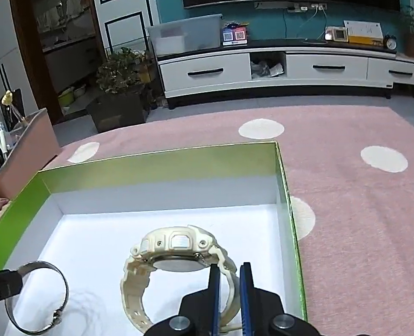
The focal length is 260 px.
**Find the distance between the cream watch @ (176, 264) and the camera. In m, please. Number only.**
0.13

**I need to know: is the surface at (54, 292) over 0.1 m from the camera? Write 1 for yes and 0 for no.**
1

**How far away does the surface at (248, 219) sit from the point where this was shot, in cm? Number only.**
25

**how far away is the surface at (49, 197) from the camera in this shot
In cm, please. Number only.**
29

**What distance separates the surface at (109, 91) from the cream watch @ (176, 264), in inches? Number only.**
78

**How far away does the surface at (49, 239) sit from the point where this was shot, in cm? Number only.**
27

